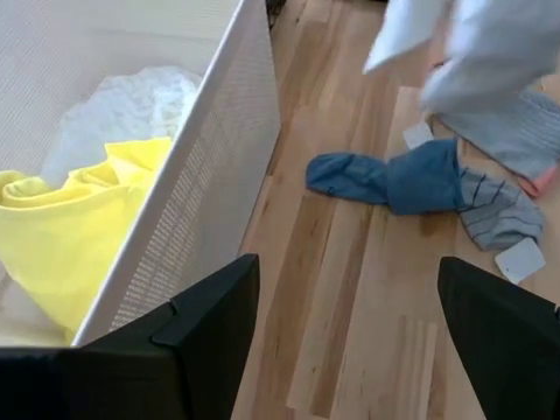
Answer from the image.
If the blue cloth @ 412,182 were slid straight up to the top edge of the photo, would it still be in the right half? yes
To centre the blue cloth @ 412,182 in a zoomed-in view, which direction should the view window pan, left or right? right
